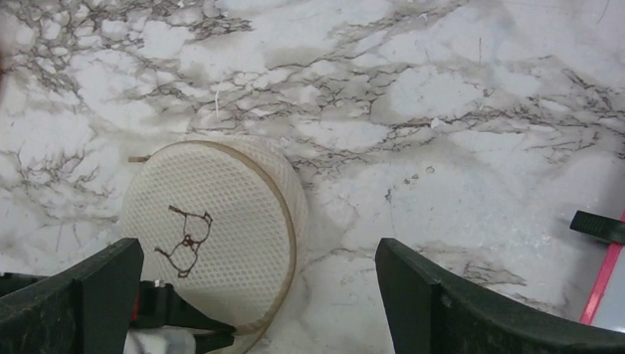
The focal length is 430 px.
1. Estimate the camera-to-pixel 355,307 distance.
0.328 meters
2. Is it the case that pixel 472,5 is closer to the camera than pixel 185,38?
yes
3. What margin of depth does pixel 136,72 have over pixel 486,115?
0.097 meters
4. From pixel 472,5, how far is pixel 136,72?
0.315 meters
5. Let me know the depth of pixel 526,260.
0.306 meters
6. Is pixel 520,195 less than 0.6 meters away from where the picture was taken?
yes
